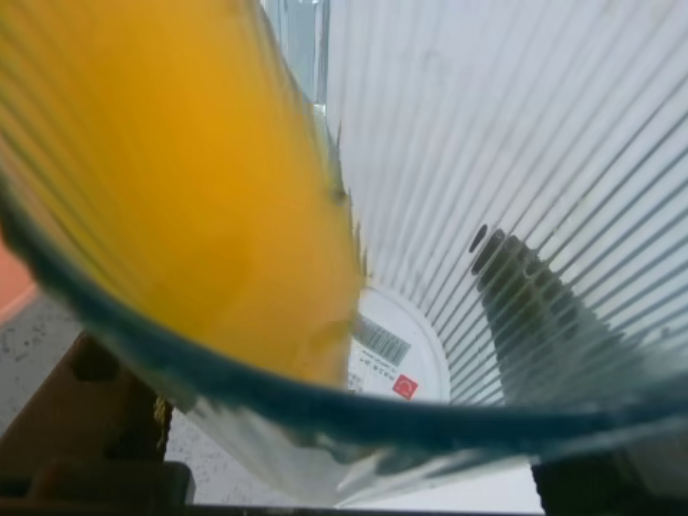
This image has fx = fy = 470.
how far away is the spot at pixel (3, 470) from the camera in this shot
Give it in metres. Leave out the unit. Answer: 0.059
how far away is the spot at pixel (26, 393) from the camera in this shot
Give it in metres. Leave out the unit. Answer: 0.164
how far away is the spot at pixel (101, 383) from the camera in this shot
Give it in metres. Leave out the unit. Answer: 0.075
how far away is the spot at pixel (26, 326) from the camera in this shot
Give it in metres. Leave out the unit. Answer: 0.164
how far away is the spot at pixel (88, 381) from the camera in this shot
Give it in metres. Leave out the unit. Answer: 0.075
how far away is the spot at pixel (62, 336) from the camera in this shot
Give it in metres. Leave out the unit. Answer: 0.180
In three-dimensional space, how far apart are the spot at pixel (26, 326) and the spot at pixel (101, 383) in metres? Leave out the unit. Answer: 0.118
